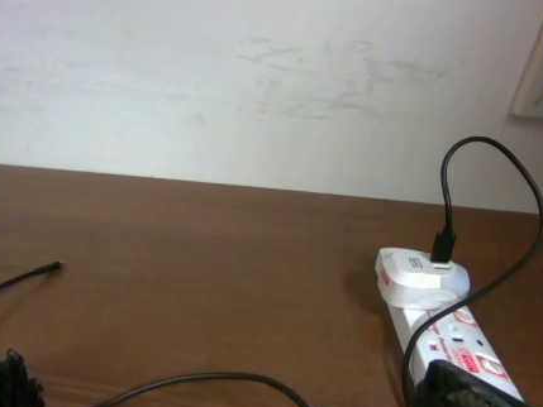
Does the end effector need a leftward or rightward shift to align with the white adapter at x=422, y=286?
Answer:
right
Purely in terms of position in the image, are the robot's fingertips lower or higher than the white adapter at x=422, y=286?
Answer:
lower
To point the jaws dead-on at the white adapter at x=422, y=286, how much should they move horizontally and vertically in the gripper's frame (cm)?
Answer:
right by 16 centimeters / down by 12 centimeters
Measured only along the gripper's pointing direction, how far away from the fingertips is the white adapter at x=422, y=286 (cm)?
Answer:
~22 centimeters
